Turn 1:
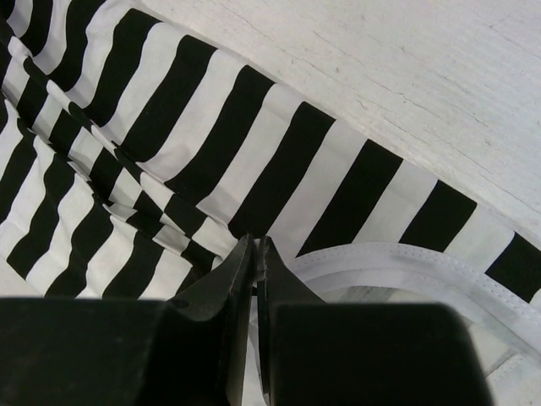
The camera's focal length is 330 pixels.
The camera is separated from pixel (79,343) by 3.1 centimetres.
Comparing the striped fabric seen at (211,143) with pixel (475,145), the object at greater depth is the striped fabric seen at (211,143).
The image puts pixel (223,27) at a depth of 19.0 centimetres.
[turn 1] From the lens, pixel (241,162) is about 19.0 centimetres away.
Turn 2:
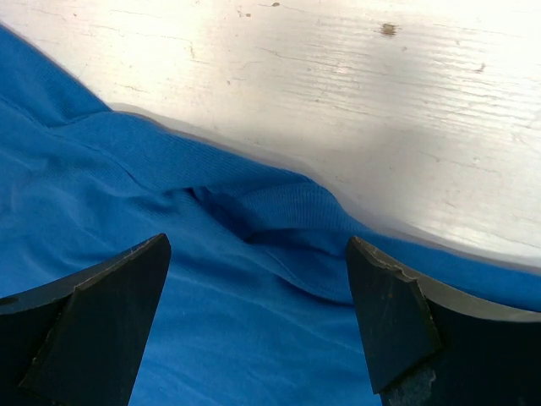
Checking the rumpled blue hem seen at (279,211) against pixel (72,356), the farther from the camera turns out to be the rumpled blue hem seen at (279,211).
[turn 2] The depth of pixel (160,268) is 13.9 centimetres.
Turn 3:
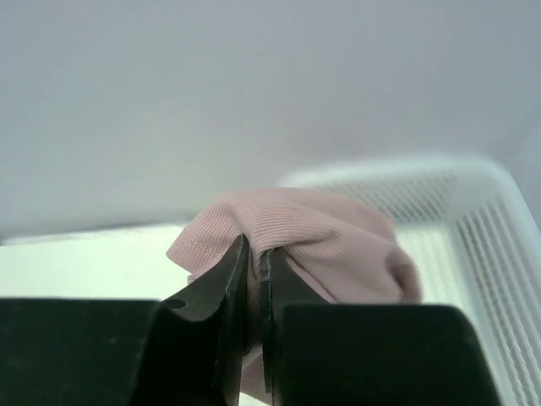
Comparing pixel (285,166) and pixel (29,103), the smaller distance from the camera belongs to pixel (29,103).
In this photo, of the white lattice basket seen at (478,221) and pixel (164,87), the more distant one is the white lattice basket seen at (478,221).
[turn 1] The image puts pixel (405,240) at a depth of 17.1 centimetres.
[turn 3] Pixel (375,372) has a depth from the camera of 2.9 centimetres.
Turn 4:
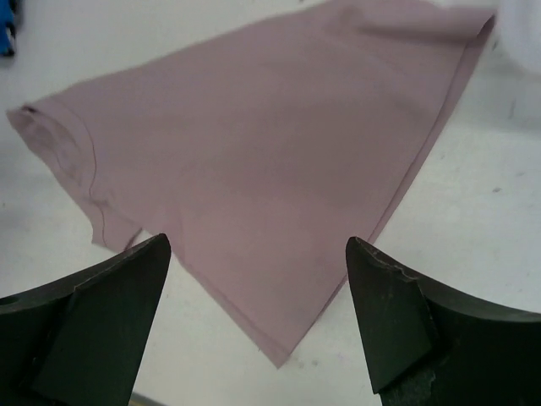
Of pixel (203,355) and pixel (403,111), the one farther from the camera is pixel (203,355).
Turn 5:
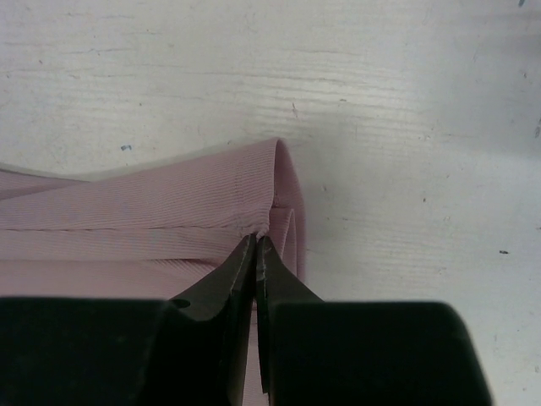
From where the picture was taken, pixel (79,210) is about 19.6 centimetres away.
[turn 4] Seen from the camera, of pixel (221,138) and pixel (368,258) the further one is pixel (221,138).
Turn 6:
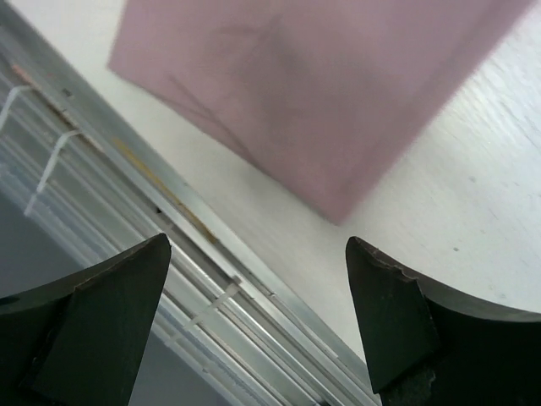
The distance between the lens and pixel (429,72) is 16.6 centimetres.
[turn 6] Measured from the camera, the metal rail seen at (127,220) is 25.9 centimetres away.
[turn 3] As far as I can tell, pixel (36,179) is 37.8 centimetres from the camera.
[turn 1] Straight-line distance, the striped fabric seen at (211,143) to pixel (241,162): 2.2 centimetres.
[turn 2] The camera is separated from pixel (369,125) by 16.7 centimetres.
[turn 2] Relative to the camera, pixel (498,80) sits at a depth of 14.4 centimetres.
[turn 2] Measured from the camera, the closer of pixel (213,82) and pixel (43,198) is pixel (213,82).
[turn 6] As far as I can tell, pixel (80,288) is 8.5 centimetres from the camera.
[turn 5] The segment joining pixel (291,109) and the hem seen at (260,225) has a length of 6.5 centimetres.
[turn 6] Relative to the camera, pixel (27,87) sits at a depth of 24.0 centimetres.
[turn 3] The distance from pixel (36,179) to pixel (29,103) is 13.1 centimetres.
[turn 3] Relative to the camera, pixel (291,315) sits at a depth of 3.8 centimetres.
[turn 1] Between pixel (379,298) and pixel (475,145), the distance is 9.2 centimetres.
